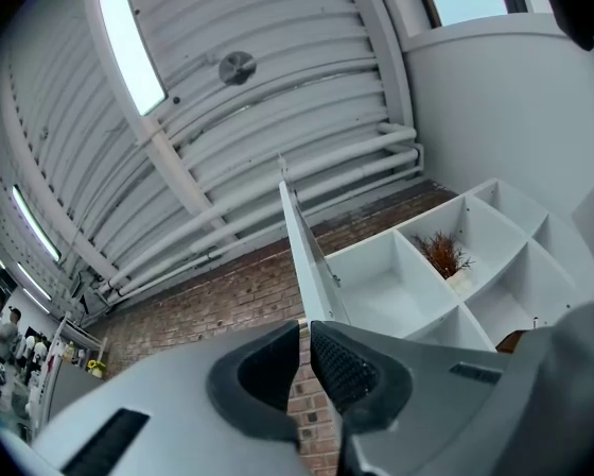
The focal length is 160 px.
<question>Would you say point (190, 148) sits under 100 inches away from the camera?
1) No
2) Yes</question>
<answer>2)</answer>
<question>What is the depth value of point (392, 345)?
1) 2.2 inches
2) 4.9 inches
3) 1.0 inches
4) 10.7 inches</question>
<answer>1)</answer>
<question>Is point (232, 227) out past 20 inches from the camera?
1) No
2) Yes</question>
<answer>2)</answer>
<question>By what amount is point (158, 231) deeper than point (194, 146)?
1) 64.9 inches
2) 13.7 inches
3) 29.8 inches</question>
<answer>2)</answer>
